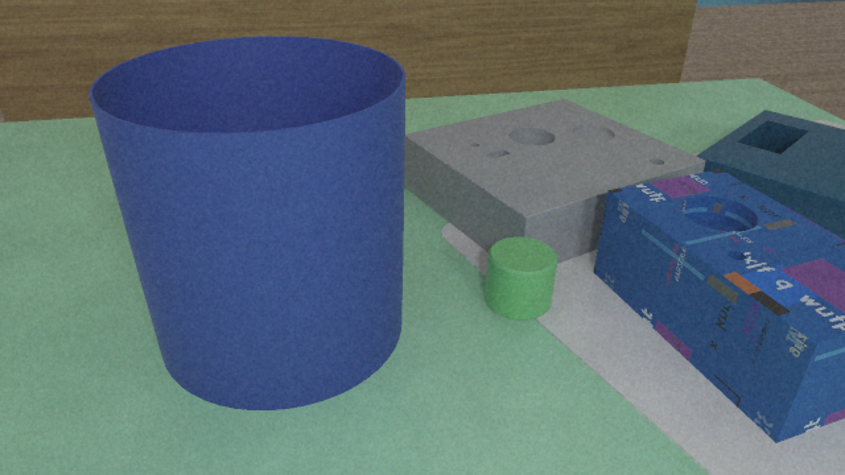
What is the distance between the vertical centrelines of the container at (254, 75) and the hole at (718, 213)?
21 centimetres

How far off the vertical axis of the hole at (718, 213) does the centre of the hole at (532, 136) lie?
14 centimetres

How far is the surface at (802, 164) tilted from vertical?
90°

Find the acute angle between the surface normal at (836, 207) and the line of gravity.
89°

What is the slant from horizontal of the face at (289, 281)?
89°

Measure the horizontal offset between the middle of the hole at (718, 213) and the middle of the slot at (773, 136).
16 centimetres

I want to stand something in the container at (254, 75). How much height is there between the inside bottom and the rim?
12 centimetres

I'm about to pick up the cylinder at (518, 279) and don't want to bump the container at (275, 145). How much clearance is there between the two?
4 centimetres

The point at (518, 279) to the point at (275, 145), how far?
15 centimetres

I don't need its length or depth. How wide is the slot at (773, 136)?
3 centimetres

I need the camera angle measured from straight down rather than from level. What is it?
59°

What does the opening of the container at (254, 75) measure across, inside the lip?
12 centimetres

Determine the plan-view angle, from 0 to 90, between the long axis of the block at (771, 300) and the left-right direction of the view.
69°

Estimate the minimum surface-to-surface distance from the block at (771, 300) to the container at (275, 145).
11 centimetres

